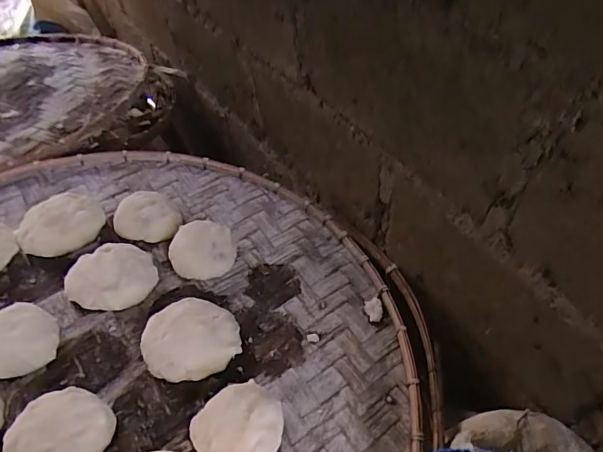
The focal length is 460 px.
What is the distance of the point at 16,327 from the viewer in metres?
0.510

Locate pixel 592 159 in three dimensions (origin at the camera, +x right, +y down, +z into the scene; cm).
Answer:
(20.5, -4.7, 31.0)

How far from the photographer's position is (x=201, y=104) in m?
0.969

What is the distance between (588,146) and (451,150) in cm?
13.9

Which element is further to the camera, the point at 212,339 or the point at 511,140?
the point at 212,339

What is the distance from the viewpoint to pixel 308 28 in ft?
1.784

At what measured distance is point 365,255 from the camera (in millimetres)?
639

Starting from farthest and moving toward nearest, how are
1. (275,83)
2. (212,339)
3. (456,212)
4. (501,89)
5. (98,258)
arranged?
(275,83)
(98,258)
(212,339)
(456,212)
(501,89)

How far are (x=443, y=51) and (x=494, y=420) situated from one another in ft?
1.196

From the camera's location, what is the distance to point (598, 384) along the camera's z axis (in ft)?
1.345

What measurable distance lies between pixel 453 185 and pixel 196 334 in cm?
31.9

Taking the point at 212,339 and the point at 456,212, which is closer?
the point at 456,212

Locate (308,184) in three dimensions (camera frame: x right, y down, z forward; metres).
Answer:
(0.013, -0.068, 0.748)

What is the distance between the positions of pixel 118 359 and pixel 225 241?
0.191 metres

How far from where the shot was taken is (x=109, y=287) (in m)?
0.550

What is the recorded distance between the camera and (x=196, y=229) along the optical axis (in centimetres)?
61.9

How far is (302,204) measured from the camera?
69.6cm

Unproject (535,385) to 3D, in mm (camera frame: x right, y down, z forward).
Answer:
(260, 177, 493)

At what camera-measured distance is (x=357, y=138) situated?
55.6 centimetres

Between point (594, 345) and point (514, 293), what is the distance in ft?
0.279

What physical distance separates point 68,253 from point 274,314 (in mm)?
280

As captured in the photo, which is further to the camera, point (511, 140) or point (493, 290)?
point (493, 290)

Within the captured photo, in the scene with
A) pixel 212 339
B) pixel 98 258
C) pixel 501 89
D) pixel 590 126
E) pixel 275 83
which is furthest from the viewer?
pixel 275 83
